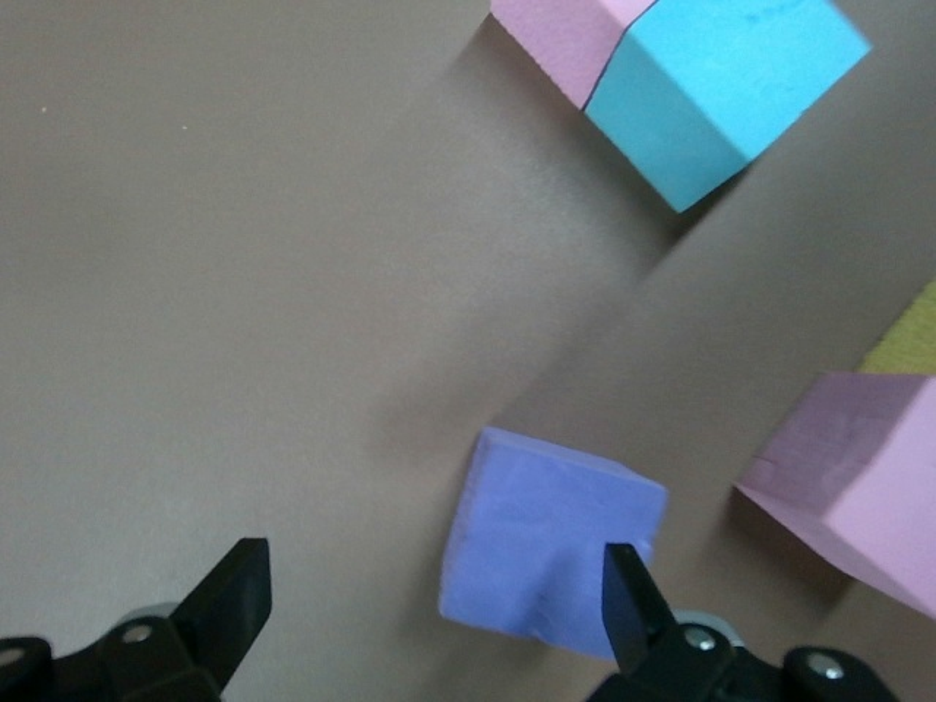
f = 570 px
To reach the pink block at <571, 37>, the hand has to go right.
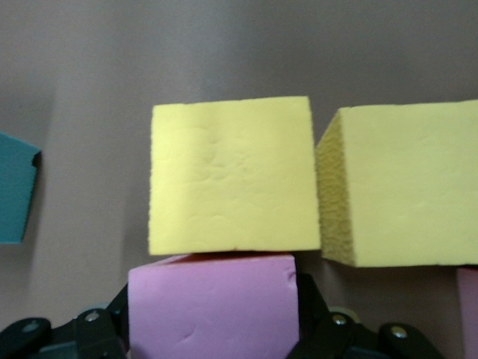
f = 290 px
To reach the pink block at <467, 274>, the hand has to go right.
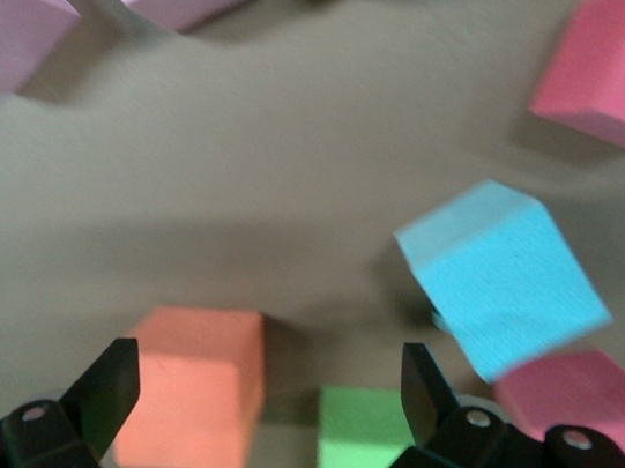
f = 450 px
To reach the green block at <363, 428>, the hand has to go right.
